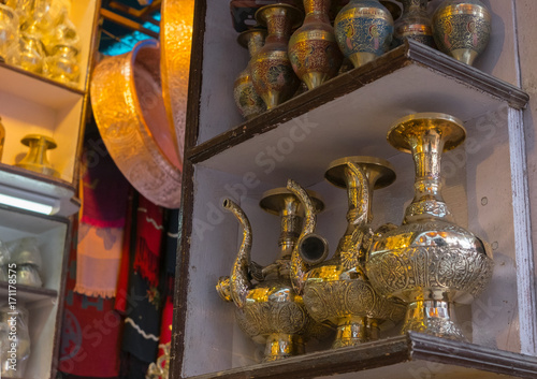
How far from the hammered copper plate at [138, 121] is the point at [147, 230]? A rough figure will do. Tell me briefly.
Just about 65 cm.
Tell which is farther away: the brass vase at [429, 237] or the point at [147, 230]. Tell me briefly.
Probably the point at [147, 230].
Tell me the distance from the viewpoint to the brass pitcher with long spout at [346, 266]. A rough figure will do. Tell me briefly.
Its depth is about 141 cm.
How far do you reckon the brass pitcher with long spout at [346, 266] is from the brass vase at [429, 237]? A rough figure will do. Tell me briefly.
Straight line: 15 cm.
